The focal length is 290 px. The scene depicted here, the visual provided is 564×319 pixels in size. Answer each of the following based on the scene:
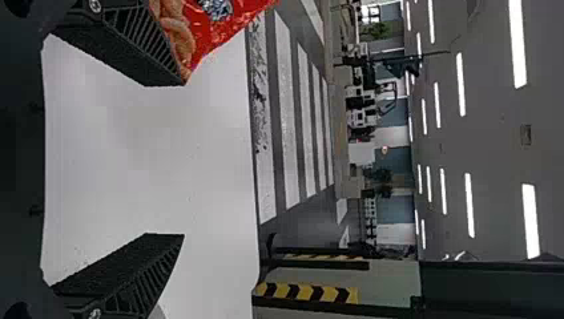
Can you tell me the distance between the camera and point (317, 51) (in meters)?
5.49

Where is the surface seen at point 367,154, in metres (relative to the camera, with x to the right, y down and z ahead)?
(2.456, -0.104, 8.741)

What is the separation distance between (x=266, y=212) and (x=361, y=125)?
713.3 cm

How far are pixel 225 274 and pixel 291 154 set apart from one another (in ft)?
9.97

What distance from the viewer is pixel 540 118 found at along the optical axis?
3068 millimetres

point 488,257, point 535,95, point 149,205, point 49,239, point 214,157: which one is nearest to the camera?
point 49,239

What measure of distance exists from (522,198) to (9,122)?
15.215ft

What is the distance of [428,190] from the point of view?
32.707ft

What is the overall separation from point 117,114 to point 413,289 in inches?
94.75

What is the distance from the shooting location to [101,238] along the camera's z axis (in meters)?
0.28

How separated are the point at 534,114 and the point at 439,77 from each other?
4797 millimetres

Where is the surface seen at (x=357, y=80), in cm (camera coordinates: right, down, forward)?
(217.7, -240.5, 889.8)

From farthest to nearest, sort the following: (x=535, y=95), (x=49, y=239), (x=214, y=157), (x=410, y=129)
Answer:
(x=410, y=129), (x=535, y=95), (x=214, y=157), (x=49, y=239)

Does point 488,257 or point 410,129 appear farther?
point 410,129

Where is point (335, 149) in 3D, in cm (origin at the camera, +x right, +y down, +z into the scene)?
(115.6, -20.5, 678.9)

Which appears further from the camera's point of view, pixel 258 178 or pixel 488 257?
pixel 488 257

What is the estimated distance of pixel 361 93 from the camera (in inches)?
356.90

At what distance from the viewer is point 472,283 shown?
1.30 meters

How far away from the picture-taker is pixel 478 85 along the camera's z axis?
15.804 ft

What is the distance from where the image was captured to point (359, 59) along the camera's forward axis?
817.1 cm

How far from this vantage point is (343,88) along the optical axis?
7.86 m

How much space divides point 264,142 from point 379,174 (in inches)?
477.71

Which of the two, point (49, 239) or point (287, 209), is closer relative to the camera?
point (49, 239)
